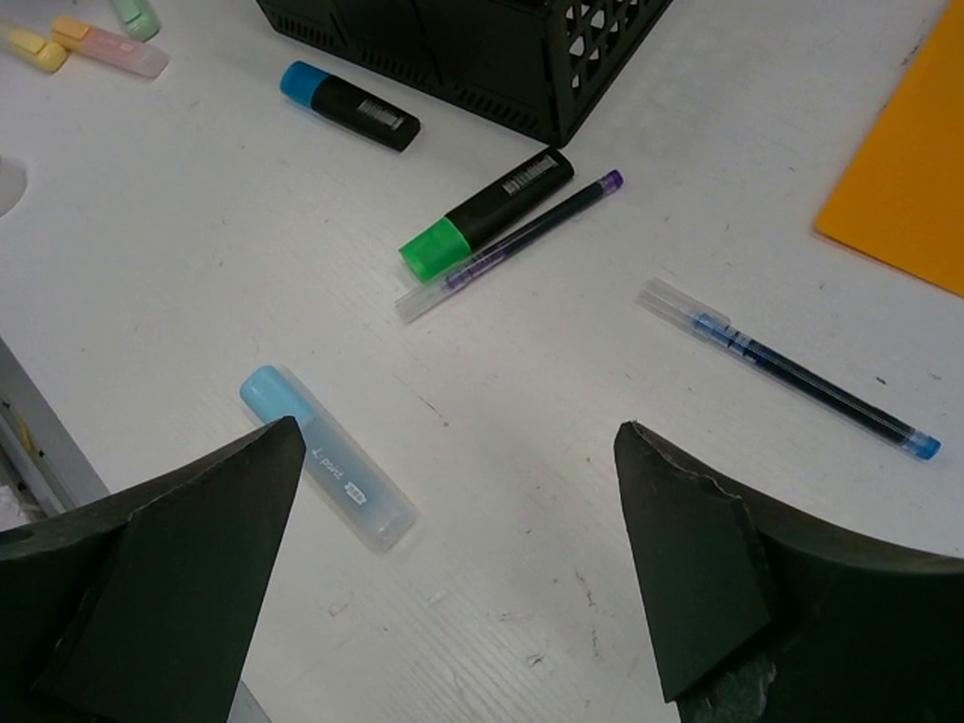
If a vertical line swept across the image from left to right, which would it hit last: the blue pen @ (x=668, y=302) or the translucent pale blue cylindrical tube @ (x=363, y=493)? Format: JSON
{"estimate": "the blue pen"}
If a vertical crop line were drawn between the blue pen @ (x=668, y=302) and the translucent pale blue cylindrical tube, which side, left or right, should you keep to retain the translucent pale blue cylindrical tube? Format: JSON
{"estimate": "left"}
